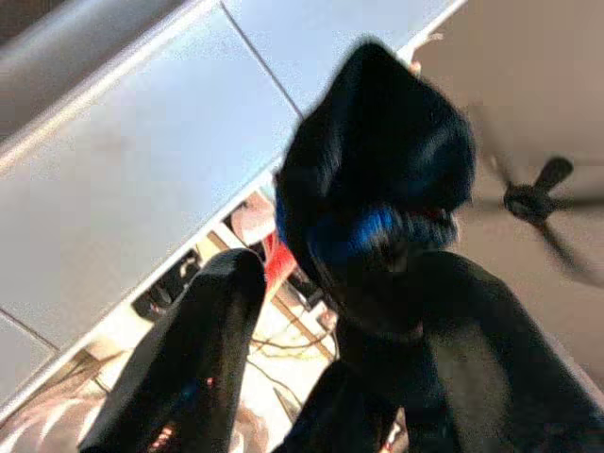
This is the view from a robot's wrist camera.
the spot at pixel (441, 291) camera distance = 82 millimetres
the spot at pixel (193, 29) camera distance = 270 millimetres
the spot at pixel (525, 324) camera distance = 68 millimetres
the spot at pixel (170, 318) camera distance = 71 millimetres
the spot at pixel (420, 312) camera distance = 88 millimetres
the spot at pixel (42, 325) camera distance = 274 millimetres
